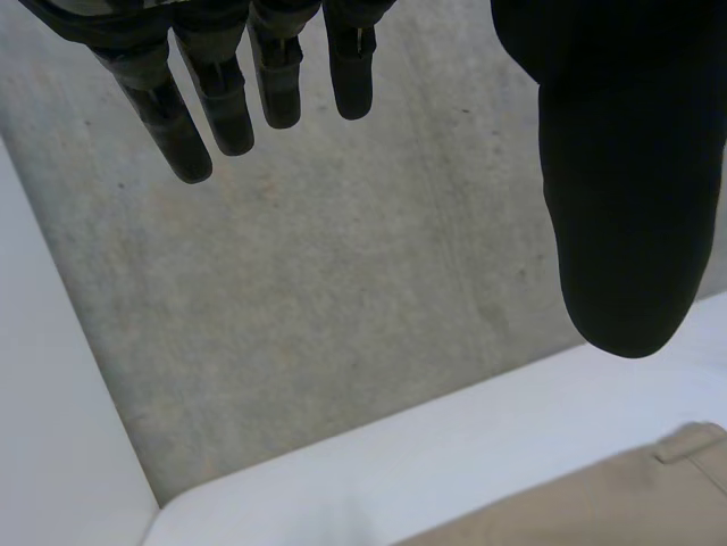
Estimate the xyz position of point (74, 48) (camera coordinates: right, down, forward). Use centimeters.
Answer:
(-40.3, -31.7, 61.3)

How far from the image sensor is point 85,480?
1.783 feet

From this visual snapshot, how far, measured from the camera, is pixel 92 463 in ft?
1.85

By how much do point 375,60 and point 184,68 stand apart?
275 millimetres

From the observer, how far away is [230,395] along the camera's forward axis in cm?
69.4

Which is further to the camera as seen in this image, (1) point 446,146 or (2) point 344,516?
(1) point 446,146

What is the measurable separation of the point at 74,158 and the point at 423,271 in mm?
536

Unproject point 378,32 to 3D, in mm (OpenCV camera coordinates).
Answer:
(21, -362, 658)

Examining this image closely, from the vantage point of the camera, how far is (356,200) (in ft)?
2.24

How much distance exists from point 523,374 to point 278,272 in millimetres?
425

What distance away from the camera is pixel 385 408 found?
2.389 feet

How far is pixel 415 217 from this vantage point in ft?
2.29

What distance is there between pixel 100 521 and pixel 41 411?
0.510 feet

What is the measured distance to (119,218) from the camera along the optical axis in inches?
25.36

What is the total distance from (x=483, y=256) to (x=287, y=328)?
1.088ft

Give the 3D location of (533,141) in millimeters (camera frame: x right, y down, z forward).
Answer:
(271, -217, 713)

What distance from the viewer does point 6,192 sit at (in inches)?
23.07

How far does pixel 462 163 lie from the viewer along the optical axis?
699 mm

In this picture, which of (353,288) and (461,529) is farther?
(353,288)

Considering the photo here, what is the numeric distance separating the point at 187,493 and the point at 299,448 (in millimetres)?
183
